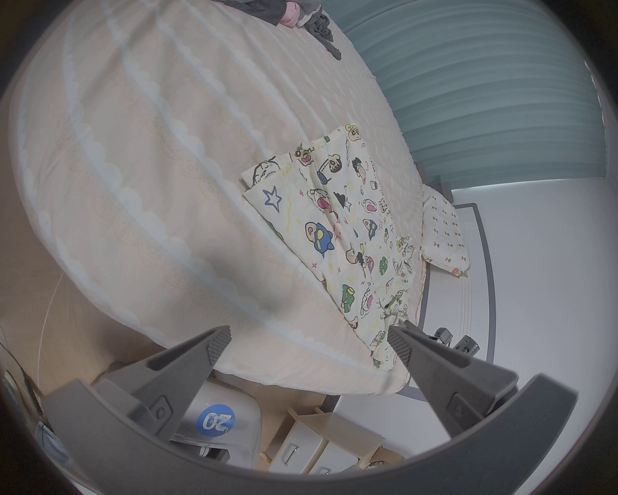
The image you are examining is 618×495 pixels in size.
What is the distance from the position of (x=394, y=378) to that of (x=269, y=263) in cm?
73.1

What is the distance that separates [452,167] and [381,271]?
165.6 centimetres

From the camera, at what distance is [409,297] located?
0.622 meters

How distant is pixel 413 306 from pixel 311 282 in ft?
2.390

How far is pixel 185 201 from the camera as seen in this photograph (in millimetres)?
122

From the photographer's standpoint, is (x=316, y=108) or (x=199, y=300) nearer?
(x=199, y=300)

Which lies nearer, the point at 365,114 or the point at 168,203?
the point at 168,203

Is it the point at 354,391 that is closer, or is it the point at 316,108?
the point at 316,108

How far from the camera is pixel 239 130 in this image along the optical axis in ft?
0.522

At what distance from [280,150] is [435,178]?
74.08 inches

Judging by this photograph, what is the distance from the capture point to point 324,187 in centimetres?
22.4

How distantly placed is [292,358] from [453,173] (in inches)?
78.00

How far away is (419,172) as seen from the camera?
1.298 m

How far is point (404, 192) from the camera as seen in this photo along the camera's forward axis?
25.66 inches

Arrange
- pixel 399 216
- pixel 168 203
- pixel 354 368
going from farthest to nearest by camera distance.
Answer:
pixel 399 216, pixel 354 368, pixel 168 203

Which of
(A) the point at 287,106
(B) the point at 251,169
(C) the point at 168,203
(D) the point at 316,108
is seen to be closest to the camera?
(C) the point at 168,203

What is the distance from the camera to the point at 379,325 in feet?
1.113

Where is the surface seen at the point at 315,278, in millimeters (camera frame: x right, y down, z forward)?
(10, 43, 228)

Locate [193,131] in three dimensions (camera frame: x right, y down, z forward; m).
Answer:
(-0.112, -0.114, 0.122)

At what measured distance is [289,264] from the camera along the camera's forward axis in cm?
19.8

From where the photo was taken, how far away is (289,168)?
0.581 feet

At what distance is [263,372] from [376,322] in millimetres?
260

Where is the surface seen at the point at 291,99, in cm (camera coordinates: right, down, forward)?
(-2.7, -24.2, 21.7)
